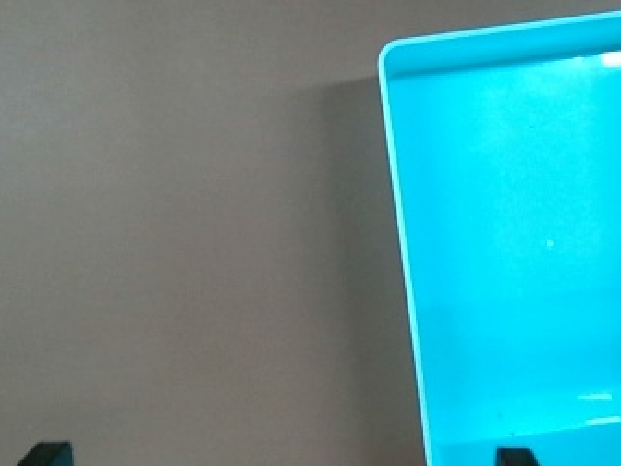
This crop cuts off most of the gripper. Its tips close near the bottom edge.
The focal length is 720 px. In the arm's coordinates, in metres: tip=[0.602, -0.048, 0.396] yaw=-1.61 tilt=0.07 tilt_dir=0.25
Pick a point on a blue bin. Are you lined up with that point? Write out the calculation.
Blue bin: at (583, 180)
Going straight down, the gripper lands at: (331, 256)
Gap right in the image ≈ 0.197 m
Gap up in the image ≈ 0.057 m
Image right, in the arm's axes = (cos(yaw), sin(yaw)) = (cos(-1.61), sin(-1.61)) = (-0.039, -0.999)
Image up, in the arm's axes = (-sin(yaw), cos(yaw)) = (0.999, -0.039)
Move = gap right × image right + gap up × image up = 0.197 × (-0.039, -0.999) + 0.057 × (0.999, -0.039) = (0.049, -0.199) m
Goal = tip + move = (0.602, -0.048) + (0.049, -0.199) = (0.651, -0.247) m
Distance to move = √(0.049² + (-0.199)²) = 0.205 m
Lined up (within 0.02 m)? 0.205 ≥ 0.02, so no
